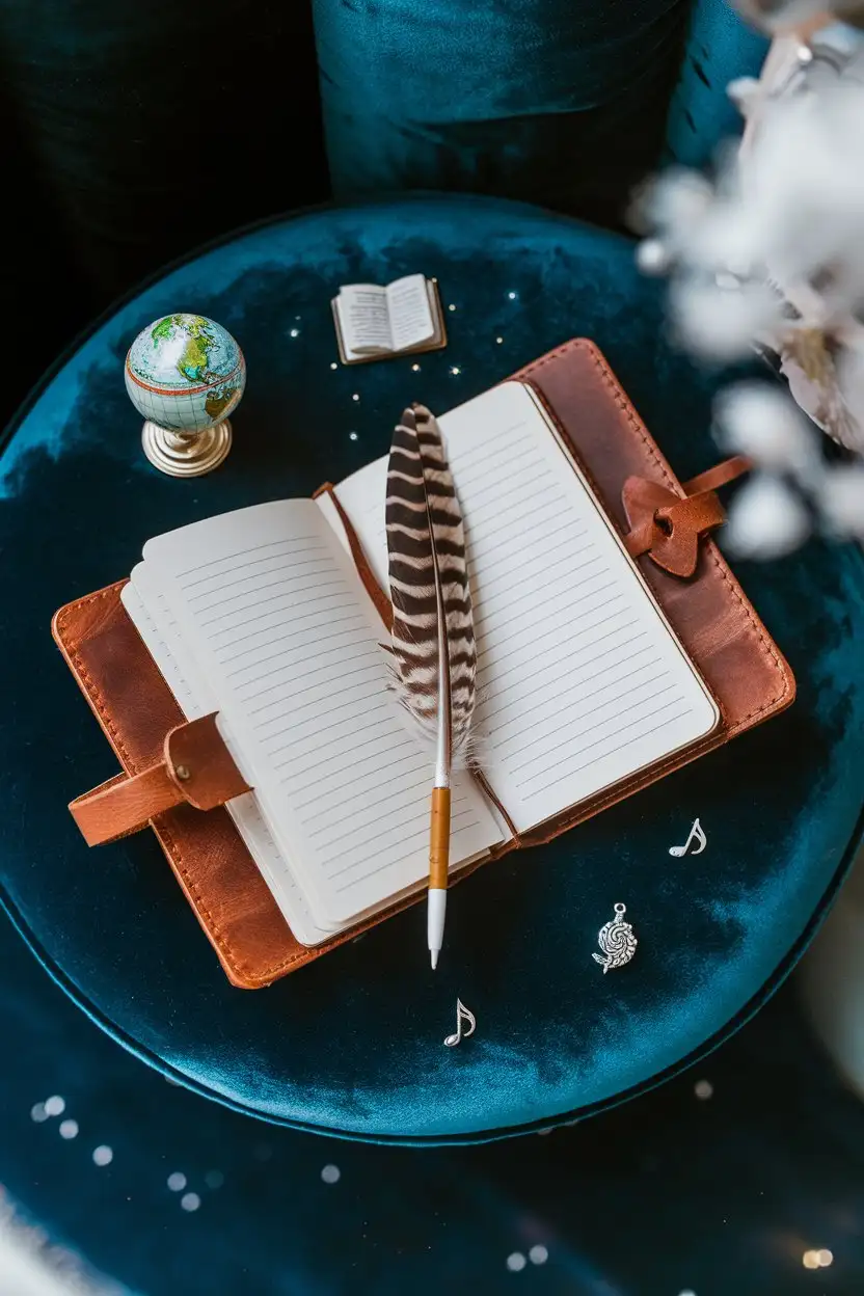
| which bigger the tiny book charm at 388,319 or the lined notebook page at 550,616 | the lined notebook page |
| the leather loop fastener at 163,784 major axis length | 69 mm |
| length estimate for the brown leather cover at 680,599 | 297 mm |
